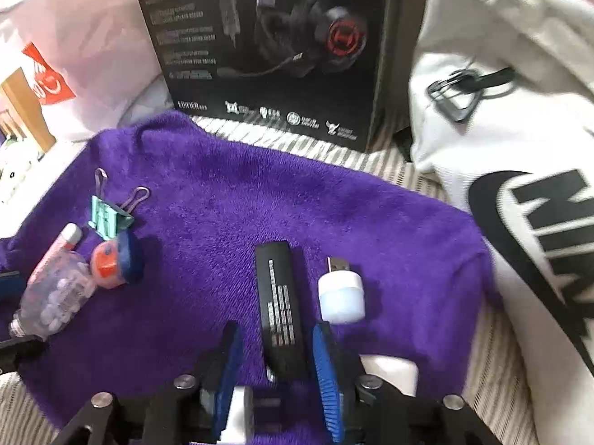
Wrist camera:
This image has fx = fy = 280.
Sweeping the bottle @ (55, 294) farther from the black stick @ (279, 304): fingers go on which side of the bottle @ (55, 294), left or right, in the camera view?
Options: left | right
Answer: right
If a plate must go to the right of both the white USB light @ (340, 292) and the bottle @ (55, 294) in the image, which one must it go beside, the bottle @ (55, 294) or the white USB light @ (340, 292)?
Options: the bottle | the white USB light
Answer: the white USB light
